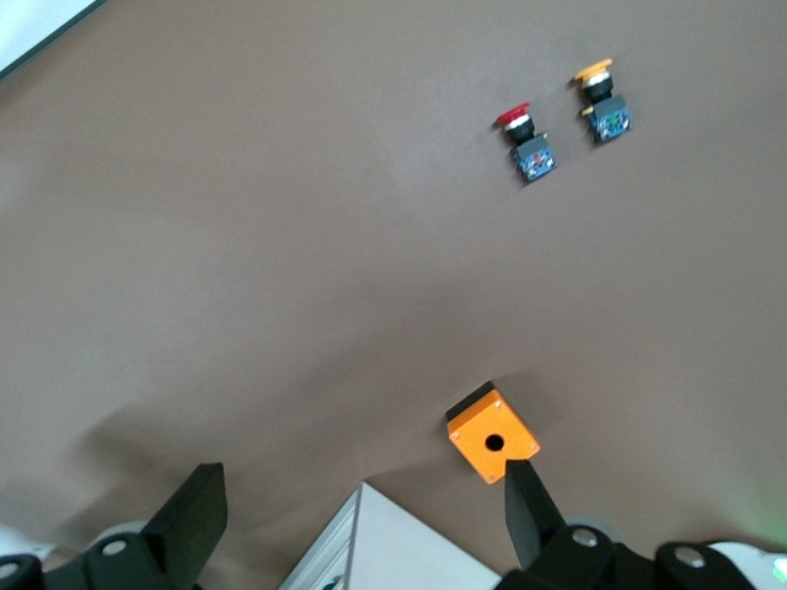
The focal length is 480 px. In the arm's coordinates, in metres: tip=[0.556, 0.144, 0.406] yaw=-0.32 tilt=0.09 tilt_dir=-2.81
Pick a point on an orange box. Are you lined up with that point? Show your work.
Orange box: at (487, 430)
Going straight down, the gripper lands at: (407, 289)
Gap right in the image ≈ 0.090 m
Gap up in the image ≈ -0.150 m
Image right, in the arm's axes = (cos(yaw), sin(yaw)) = (cos(-0.32), sin(-0.32)) = (0.949, -0.315)
Image up, in the arm's axes = (-sin(yaw), cos(yaw)) = (0.315, 0.949)
Move = gap right × image right + gap up × image up = 0.090 × (0.949, -0.315) + (-0.150) × (0.315, 0.949) = (0.038, -0.171) m
Goal = tip + move = (0.556, 0.144) + (0.038, -0.171) = (0.594, -0.027) m
Length of the move = √(0.038² + (-0.171)²) = 0.175 m
Lined up (within 0.02 m)? 0.175 ≥ 0.02, so no
